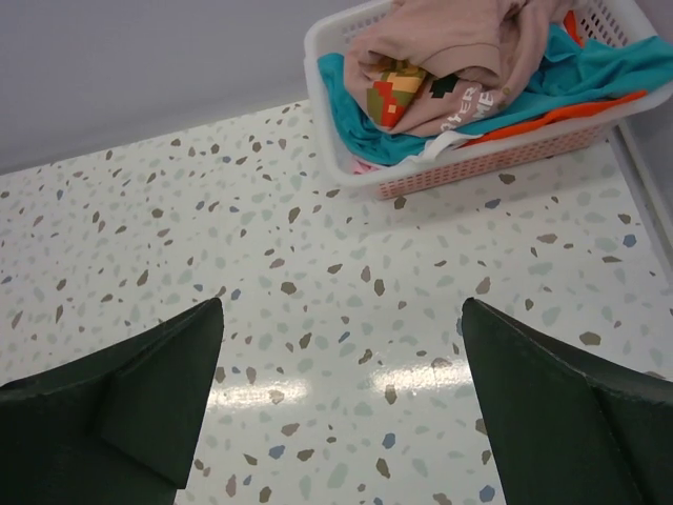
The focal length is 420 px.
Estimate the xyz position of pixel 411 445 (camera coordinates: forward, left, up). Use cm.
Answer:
(40.9, -6.6, -18.5)

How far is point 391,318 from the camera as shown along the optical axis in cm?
46.4

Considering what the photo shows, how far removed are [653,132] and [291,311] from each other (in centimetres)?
46.3

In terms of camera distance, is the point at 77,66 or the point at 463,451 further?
the point at 77,66

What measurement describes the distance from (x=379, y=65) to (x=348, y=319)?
0.273 metres

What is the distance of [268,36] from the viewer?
56.2 centimetres

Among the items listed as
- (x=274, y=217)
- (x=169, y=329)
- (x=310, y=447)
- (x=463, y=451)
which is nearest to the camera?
(x=169, y=329)

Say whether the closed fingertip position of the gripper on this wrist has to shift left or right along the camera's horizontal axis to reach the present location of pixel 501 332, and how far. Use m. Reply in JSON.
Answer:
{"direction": "right", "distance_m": 0.045}

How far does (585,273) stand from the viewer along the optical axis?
433mm

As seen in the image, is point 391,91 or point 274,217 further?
point 274,217

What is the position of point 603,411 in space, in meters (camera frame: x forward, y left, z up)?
(0.069, -0.043, -0.026)

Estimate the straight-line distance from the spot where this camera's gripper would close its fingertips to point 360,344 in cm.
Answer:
32.1

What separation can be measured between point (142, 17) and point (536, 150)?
20.26 inches

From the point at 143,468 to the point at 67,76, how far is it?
2.283 ft

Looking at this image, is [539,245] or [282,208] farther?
[282,208]

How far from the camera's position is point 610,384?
0.075 m

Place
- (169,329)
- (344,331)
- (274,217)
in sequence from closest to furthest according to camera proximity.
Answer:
1. (169,329)
2. (344,331)
3. (274,217)

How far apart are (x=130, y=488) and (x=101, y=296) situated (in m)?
0.568

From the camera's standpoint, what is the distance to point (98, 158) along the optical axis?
0.688 metres

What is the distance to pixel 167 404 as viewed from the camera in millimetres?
104

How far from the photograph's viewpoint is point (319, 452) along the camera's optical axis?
426mm

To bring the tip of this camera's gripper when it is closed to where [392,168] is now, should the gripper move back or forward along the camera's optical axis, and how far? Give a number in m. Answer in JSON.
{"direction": "forward", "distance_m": 0.267}

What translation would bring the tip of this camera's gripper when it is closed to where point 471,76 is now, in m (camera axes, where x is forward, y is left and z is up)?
(0.222, -0.116, 0.183)

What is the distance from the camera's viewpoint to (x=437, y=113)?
1.288ft

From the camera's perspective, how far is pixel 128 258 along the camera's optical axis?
23.15 inches

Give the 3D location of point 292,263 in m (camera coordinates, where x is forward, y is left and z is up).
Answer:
(0.521, 0.065, -0.006)

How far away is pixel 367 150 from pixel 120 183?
0.420 meters
